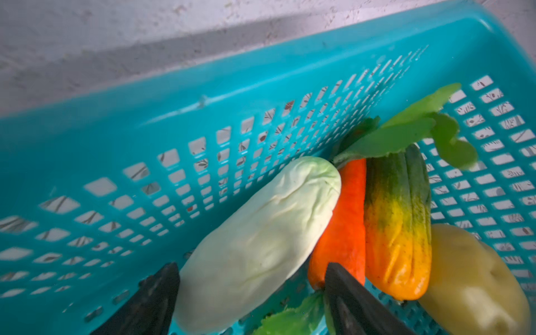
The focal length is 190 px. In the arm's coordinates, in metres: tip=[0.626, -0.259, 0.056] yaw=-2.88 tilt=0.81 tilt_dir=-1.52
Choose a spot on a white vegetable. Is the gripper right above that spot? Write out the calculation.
White vegetable: at (261, 225)
Where the gripper would land: (247, 271)
Error right in the image: about 0.008 m
Error up in the image: about 0.023 m
Image right, in the arm's axes = (cos(yaw), sin(yaw)) = (cos(-2.88), sin(-2.88)) = (-0.966, -0.259)
Image up, in the arm's axes = (-sin(yaw), cos(yaw)) = (0.259, -0.966)
Move = error right * image right + error up * image up = 0.008 * (-0.966, -0.259) + 0.023 * (0.259, -0.966) = (-0.002, -0.024) m
Target = tip + move = (0.626, -0.259) + (-0.002, -0.024) = (0.624, -0.283) m
Length of the move = sqrt((-0.002)^2 + (-0.024)^2) = 0.024 m
Lined up (within 0.02 m)? 0.024 >= 0.02, so no
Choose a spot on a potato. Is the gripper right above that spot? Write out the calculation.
Potato: at (470, 278)
Where the gripper would land: (247, 271)
Error right in the image: about 0.160 m
Error up in the image: about -0.011 m
Image right, in the arm's axes = (cos(yaw), sin(yaw)) = (cos(-2.88), sin(-2.88)) = (-0.966, -0.259)
Image up, in the arm's axes = (-sin(yaw), cos(yaw)) = (0.259, -0.966)
Move = error right * image right + error up * image up = 0.160 * (-0.966, -0.259) + (-0.011) * (0.259, -0.966) = (-0.157, -0.031) m
Target = tip + move = (0.626, -0.259) + (-0.157, -0.031) = (0.469, -0.290) m
Length of the move = sqrt((-0.157)^2 + (-0.031)^2) = 0.160 m
Lined up (within 0.02 m)? 0.160 >= 0.02, so no
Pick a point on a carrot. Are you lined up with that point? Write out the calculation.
Carrot: at (346, 220)
Where the gripper would land: (247, 271)
Error right in the image: about 0.075 m
Error up in the image: about 0.025 m
Image right, in the arm's axes = (cos(yaw), sin(yaw)) = (cos(-2.88), sin(-2.88)) = (-0.966, -0.259)
Image up, in the arm's axes = (-sin(yaw), cos(yaw)) = (0.259, -0.966)
Move = error right * image right + error up * image up = 0.075 * (-0.966, -0.259) + 0.025 * (0.259, -0.966) = (-0.066, -0.044) m
Target = tip + move = (0.626, -0.259) + (-0.066, -0.044) = (0.560, -0.303) m
Length of the move = sqrt((-0.066)^2 + (-0.044)^2) = 0.079 m
Lined up (within 0.02 m)? 0.079 >= 0.02, so no
